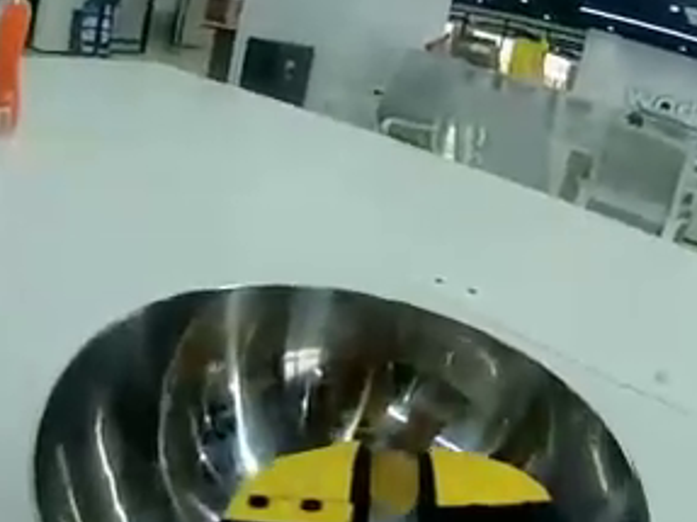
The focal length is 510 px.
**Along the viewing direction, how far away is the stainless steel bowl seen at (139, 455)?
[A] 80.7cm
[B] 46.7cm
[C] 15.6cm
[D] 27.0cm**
C

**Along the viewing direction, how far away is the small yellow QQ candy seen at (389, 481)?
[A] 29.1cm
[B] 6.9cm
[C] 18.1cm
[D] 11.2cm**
D

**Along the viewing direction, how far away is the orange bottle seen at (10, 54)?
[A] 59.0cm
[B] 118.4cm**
A

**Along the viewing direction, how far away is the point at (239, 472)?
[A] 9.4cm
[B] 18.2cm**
B

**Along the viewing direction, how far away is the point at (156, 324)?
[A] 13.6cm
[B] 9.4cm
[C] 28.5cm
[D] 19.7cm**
D

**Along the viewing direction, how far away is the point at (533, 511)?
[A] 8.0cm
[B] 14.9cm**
A

